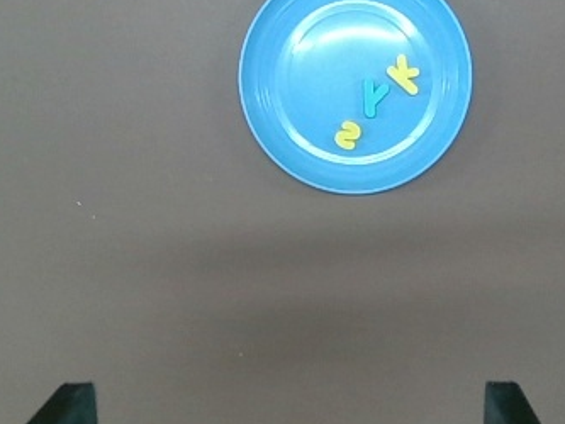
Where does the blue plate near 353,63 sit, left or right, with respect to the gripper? right
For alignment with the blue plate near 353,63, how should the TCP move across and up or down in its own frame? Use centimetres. 2.6 to the right, 9.9 up
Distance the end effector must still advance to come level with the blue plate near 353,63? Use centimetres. 41.7
